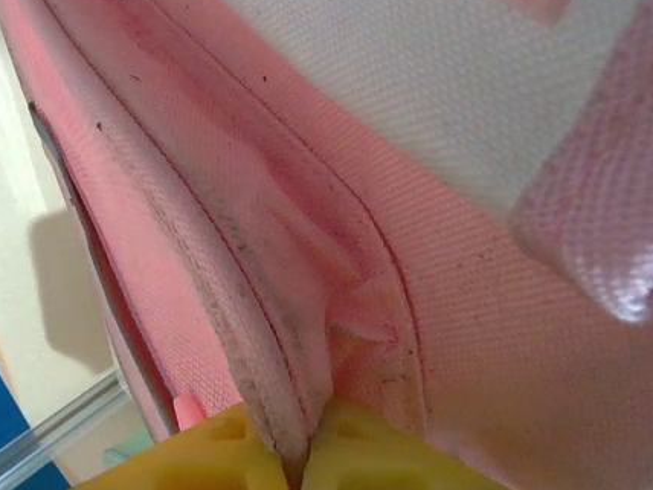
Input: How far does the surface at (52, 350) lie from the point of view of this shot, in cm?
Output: Somewhere near 75.7 centimetres.
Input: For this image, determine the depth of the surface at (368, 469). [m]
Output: It's 0.074 metres away.
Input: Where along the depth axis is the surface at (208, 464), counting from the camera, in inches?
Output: The depth is 2.9 inches.
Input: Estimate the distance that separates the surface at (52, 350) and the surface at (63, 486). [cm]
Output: They're about 21.8 centimetres apart.
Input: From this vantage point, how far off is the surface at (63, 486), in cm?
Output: Close to 83.0 centimetres.
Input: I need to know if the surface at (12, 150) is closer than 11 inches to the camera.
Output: nope
